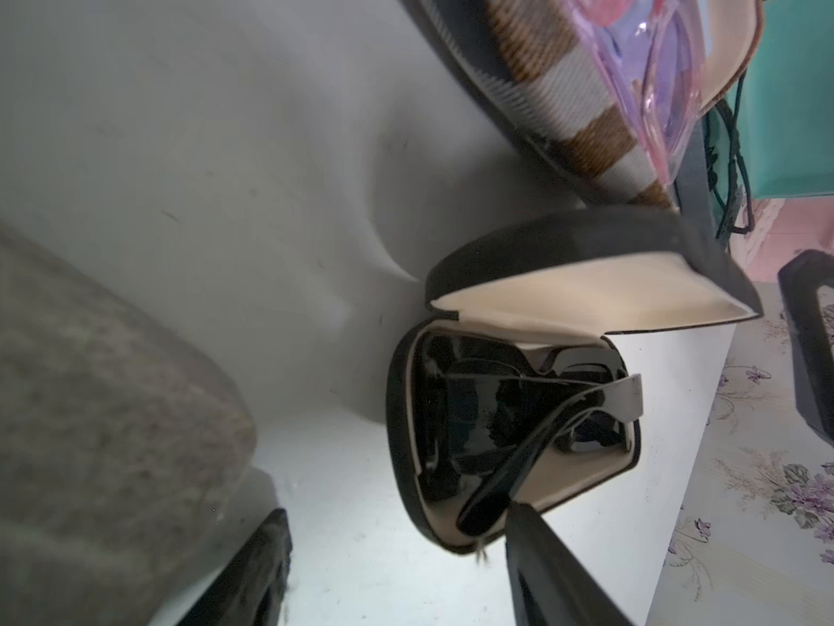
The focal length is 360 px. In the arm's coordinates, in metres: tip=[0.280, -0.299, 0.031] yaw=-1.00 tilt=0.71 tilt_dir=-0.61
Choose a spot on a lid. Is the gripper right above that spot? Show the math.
Lid: pixel (626, 253)
Where the gripper would land: (405, 522)
Error right in the picture ≈ 0.027 m
Error up in the picture ≈ 0.066 m
Picture right, in the arm's axes = (cos(yaw), sin(yaw)) = (cos(-1.00), sin(-1.00)) = (0.540, -0.841)
Picture up, in the arm's axes = (-sin(yaw), cos(yaw)) = (0.841, 0.540)
Move = error right * picture right + error up * picture up = 0.027 * (0.540, -0.841) + 0.066 * (0.841, 0.540) = (0.070, 0.013) m
Goal = tip + move = (0.280, -0.299) + (0.070, 0.013) = (0.350, -0.286) m
Distance to move = sqrt(0.070^2 + 0.013^2) = 0.071 m
Lined up (within 0.02 m)? 0.071 >= 0.02, so no
